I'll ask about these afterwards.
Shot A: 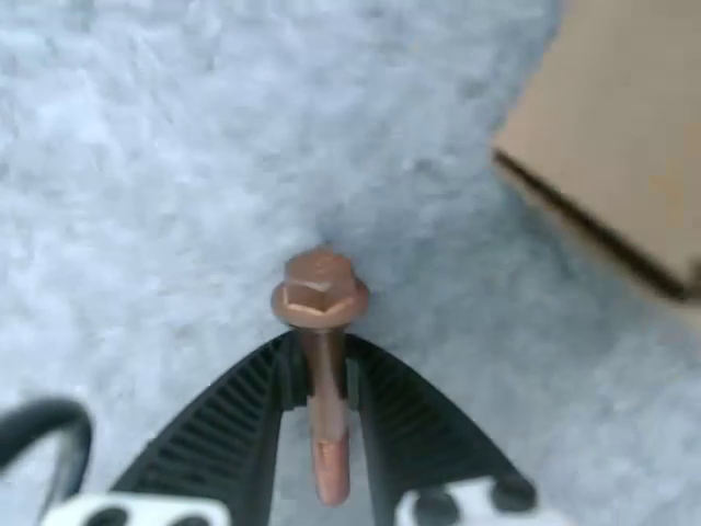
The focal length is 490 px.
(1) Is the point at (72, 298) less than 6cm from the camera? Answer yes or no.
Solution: No
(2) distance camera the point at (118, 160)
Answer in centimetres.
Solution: 10.6cm
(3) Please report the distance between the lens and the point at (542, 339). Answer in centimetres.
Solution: 12.8cm
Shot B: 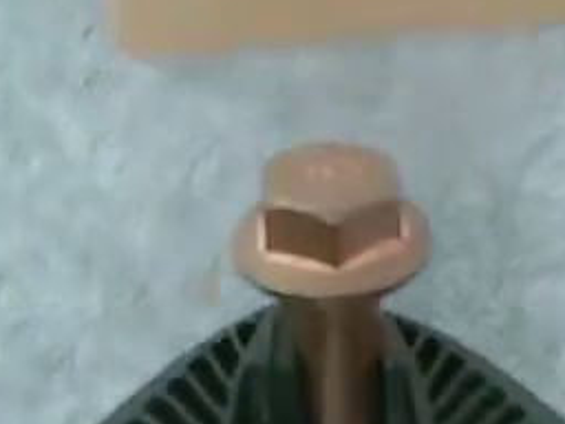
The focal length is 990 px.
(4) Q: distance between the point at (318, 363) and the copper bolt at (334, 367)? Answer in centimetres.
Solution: 0.2cm
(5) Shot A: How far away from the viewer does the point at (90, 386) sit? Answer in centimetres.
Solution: 13.4cm
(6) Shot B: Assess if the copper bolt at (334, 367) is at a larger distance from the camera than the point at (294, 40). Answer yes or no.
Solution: No
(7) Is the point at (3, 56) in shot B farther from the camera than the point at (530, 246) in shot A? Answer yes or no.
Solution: Yes
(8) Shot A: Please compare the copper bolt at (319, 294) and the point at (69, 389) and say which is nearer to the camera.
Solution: The copper bolt at (319, 294)
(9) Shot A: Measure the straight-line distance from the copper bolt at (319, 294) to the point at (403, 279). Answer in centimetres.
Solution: 2.8cm
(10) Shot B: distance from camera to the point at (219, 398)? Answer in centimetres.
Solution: 10.9cm
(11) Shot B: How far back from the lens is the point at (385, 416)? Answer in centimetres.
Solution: 11.7cm
